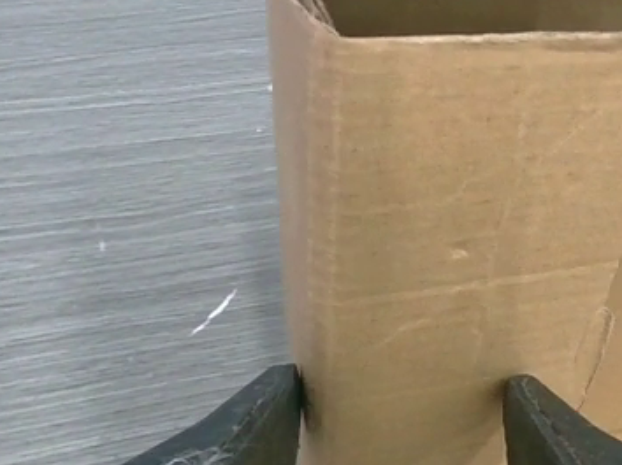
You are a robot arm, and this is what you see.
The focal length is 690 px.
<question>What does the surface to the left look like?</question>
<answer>It is a grey, streaky surface with a few small white marks.</answer>
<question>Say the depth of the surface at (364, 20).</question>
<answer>0.111 m.</answer>
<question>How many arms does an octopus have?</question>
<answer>An octopus has eight arms.</answer>
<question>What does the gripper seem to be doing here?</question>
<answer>It seems to be reaching for or handling an open cardboard box.</answer>
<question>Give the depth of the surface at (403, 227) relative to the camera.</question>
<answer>0.117 m.</answer>
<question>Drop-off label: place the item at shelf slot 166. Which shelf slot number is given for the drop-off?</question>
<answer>The drop-off is at shelf slot 166.</answer>
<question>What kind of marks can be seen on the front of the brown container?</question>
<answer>It has faint creases and scuffs running across it.</answer>
